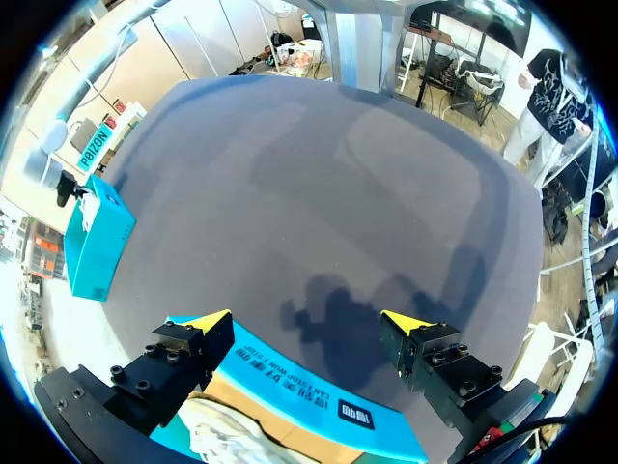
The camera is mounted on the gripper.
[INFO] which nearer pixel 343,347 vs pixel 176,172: pixel 343,347
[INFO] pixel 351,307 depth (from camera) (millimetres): 299
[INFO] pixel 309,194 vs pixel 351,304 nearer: pixel 351,304
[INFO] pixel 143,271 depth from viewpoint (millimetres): 382
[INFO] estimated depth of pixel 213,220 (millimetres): 385
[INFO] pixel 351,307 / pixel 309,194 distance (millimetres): 210
